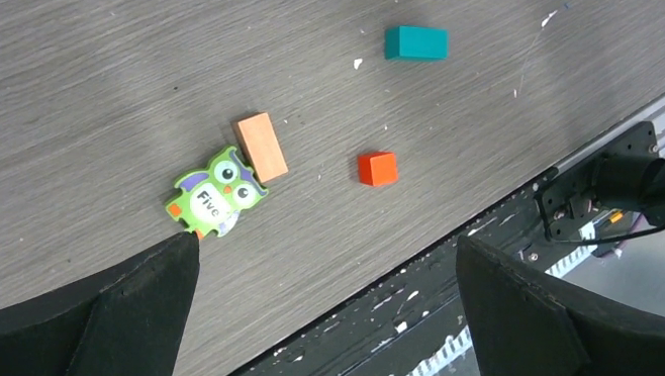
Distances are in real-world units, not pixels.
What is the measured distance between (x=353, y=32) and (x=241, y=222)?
0.188m

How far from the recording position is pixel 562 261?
0.516m

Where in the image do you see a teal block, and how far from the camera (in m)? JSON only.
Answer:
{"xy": [415, 42], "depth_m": 0.375}

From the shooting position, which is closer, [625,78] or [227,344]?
[227,344]

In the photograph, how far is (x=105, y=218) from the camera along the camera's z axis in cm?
32.1

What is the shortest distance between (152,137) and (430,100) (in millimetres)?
250

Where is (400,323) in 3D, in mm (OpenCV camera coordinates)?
(68, 136, 436)

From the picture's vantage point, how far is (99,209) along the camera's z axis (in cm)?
31.8

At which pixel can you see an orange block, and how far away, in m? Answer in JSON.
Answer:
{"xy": [262, 147], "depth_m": 0.335}

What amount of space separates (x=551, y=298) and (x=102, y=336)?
9.1 centimetres

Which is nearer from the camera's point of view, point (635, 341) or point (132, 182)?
point (635, 341)

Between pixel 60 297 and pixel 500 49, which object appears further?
pixel 500 49

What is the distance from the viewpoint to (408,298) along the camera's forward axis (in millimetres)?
436

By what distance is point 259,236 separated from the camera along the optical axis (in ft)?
1.209

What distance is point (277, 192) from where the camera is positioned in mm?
370

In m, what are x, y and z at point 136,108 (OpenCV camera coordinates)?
(-0.143, -0.058, 0.319)

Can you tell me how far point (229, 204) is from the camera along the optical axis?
1.105 feet

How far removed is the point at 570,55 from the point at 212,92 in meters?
0.390

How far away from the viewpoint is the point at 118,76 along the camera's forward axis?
0.312 meters

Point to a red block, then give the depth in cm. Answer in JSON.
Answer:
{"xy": [376, 168], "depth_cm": 37.5}
